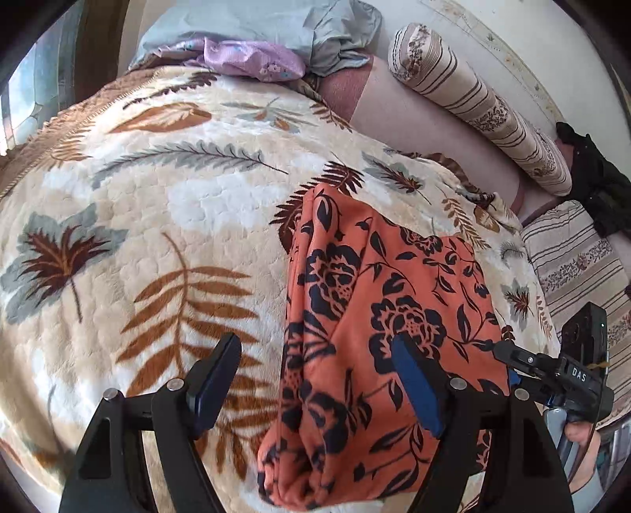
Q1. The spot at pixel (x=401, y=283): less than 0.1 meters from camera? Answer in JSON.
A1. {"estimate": false}

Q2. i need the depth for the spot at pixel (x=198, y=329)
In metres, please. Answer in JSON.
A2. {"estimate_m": 0.15}

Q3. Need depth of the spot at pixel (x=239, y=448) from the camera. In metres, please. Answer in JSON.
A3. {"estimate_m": 0.12}

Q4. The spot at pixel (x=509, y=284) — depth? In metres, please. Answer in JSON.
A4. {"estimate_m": 0.40}

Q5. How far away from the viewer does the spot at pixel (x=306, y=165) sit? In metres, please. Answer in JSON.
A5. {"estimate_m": 0.31}

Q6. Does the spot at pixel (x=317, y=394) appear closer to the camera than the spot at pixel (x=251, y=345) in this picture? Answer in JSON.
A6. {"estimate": true}

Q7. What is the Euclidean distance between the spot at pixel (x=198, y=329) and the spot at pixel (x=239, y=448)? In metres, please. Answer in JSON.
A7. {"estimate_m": 0.08}

